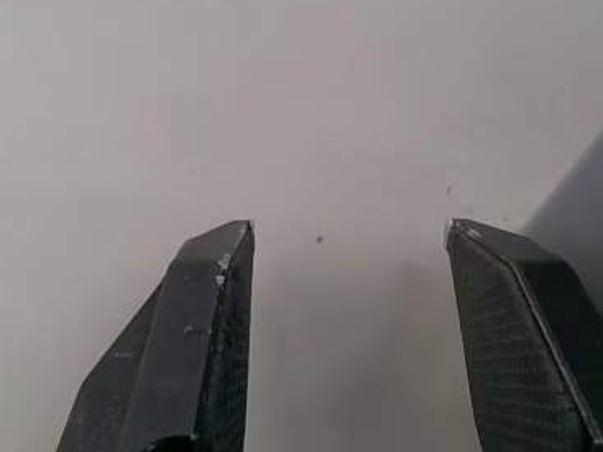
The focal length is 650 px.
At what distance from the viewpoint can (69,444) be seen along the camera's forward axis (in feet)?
0.201

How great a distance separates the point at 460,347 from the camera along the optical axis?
0.100 metres

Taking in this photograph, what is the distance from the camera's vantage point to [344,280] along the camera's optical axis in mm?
105

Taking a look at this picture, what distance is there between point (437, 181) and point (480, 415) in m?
0.042

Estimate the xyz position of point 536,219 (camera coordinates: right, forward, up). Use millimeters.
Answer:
(35, 97, 1)

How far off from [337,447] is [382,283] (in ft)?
0.089

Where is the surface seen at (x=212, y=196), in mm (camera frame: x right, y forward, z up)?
(-16, 114, 5)

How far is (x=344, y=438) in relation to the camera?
0.297ft

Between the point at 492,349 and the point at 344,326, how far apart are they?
0.026 metres

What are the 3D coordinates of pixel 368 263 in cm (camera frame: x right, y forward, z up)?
(1.1, 10.7, -0.6)

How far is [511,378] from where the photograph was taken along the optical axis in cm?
7.4

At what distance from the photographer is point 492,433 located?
0.080 m

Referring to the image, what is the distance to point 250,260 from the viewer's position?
0.089m

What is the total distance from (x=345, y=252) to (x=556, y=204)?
3.4 centimetres

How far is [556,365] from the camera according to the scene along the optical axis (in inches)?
2.54

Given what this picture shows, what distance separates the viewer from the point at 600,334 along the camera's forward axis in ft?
0.219
